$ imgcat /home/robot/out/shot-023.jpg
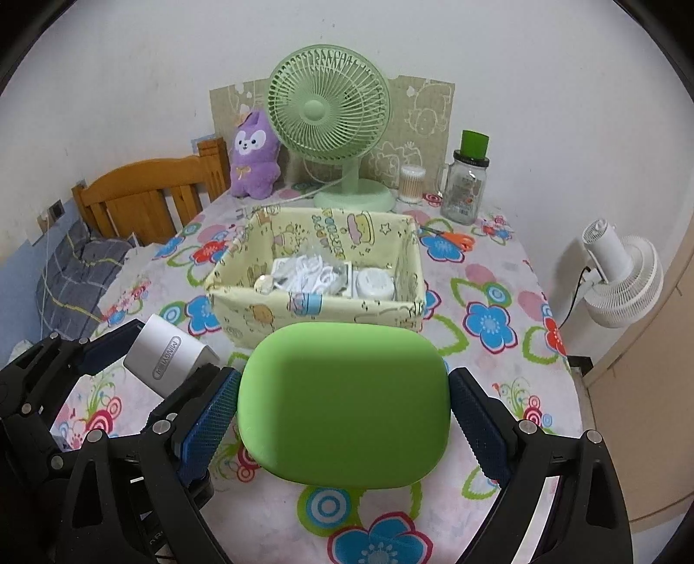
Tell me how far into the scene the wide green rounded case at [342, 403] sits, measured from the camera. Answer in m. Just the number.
0.099
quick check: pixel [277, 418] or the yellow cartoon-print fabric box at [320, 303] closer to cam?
pixel [277, 418]
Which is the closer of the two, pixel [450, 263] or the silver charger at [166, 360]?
silver charger at [166, 360]
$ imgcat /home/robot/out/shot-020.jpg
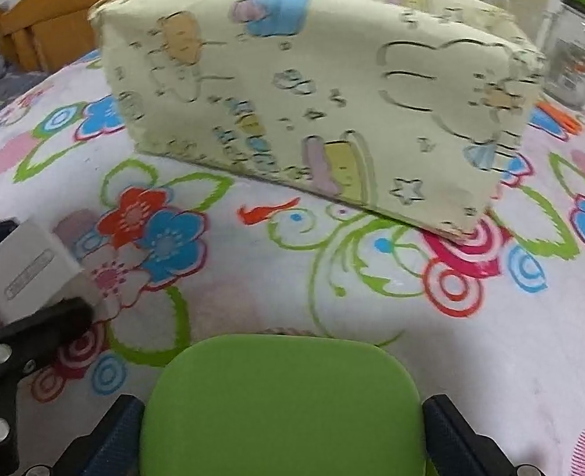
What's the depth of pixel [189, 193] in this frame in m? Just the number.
0.178
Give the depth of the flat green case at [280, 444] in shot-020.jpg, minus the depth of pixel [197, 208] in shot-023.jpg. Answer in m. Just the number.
-0.624
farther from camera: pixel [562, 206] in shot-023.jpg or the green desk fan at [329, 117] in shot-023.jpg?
pixel [562, 206] in shot-023.jpg
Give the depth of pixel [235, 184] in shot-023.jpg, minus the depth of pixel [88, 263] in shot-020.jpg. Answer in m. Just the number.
0.408
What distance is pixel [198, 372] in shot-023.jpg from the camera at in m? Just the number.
0.117
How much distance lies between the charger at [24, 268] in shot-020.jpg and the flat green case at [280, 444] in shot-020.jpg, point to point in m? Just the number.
0.116
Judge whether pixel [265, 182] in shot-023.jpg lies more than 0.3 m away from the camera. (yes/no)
yes
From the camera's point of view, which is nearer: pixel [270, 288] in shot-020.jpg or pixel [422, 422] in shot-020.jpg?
pixel [422, 422] in shot-020.jpg
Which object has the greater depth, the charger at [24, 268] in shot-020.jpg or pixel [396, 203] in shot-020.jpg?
pixel [396, 203] in shot-020.jpg
